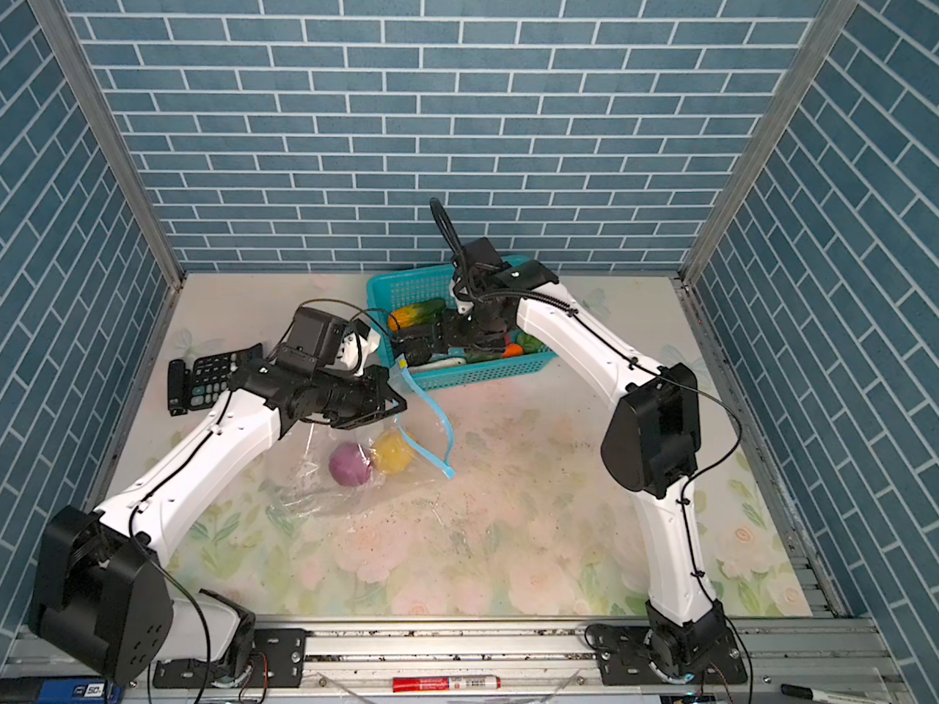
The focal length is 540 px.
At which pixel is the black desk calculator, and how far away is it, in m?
(207, 370), 1.048 m
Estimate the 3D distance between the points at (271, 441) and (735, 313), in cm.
99.4
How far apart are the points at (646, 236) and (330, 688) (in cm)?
103.8
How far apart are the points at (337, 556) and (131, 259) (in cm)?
71.3
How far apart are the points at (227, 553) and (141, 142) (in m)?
0.747
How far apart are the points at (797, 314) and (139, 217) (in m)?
1.257
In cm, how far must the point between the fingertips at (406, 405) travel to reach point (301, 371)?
21.2
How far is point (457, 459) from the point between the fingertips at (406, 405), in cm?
21.8
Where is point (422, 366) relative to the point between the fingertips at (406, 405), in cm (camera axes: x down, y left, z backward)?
-4.0, -2.9, -22.3
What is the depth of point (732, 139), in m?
1.012
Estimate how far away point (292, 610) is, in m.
0.796
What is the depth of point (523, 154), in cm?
103.3
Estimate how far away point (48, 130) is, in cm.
84.6
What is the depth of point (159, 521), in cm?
43.8
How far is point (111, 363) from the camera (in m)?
1.027
